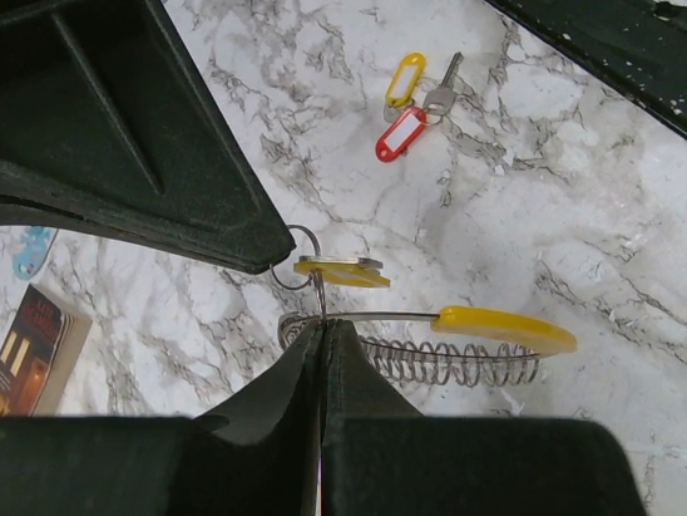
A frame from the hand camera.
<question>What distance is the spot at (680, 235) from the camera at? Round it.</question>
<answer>The depth is 27 centimetres.</answer>
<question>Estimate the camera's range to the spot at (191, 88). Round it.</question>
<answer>Depth: 13 centimetres.</answer>
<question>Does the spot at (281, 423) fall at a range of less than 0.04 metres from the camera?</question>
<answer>no</answer>
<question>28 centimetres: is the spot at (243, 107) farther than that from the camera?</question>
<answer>yes</answer>
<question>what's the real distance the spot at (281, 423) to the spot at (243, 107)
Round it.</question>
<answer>About 46 centimetres, straight-line.</answer>
